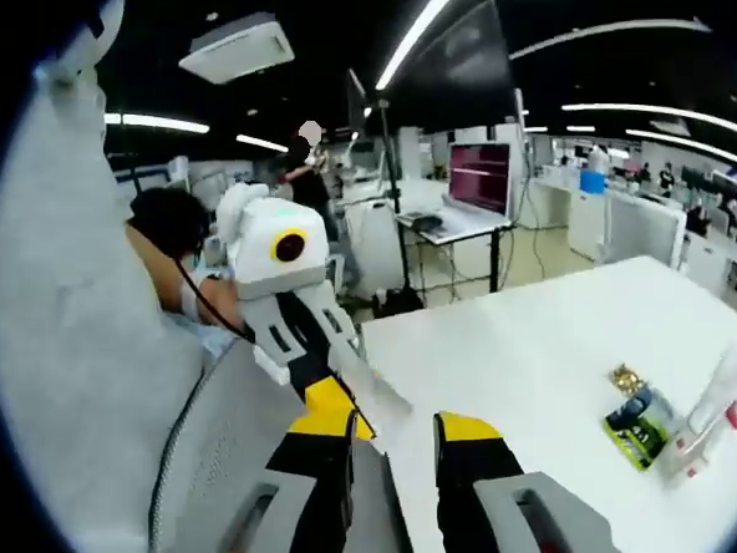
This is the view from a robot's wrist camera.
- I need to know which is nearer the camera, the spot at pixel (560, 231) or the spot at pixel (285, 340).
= spot at pixel (285, 340)
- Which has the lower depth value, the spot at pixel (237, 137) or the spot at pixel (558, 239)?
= spot at pixel (558, 239)
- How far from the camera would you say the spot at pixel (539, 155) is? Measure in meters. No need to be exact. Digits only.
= 4.0
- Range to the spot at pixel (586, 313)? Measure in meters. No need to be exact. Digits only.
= 0.4
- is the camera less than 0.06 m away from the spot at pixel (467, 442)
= no
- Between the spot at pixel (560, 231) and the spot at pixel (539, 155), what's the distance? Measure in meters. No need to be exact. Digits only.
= 2.1
